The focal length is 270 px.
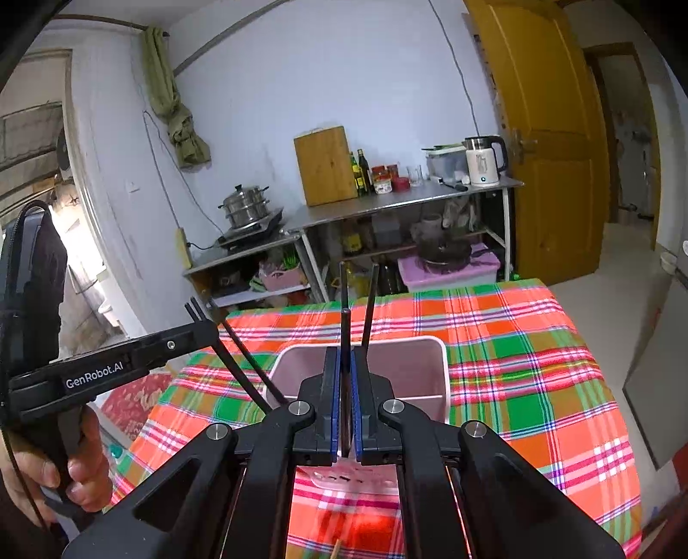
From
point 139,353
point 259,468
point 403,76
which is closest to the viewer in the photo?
point 259,468

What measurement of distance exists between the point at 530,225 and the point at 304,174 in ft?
4.47

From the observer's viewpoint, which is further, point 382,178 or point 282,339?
point 382,178

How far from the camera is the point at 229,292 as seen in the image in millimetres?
1503

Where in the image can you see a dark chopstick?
(344, 327)

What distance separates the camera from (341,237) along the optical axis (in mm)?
1553

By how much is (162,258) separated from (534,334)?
1.54 meters

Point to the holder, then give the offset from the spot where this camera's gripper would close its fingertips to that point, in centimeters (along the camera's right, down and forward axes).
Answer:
(404,366), offset (5.5, 3.3, 9.7)

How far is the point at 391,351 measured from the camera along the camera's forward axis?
22.4 cm

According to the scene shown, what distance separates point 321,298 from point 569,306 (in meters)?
1.49

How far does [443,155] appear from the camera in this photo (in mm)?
1183

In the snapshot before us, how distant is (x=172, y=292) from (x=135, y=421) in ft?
3.33

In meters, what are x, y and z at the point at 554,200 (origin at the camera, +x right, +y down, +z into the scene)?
(1.205, -0.503, 1.079)

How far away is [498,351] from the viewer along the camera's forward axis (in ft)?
1.03

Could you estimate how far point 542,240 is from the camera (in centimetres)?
120.4

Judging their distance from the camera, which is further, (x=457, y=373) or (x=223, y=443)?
(x=457, y=373)

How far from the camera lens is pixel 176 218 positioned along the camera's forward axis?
1293mm

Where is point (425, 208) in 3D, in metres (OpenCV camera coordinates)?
(0.507, -0.486, 1.493)

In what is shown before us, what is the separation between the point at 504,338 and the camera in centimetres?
33.4
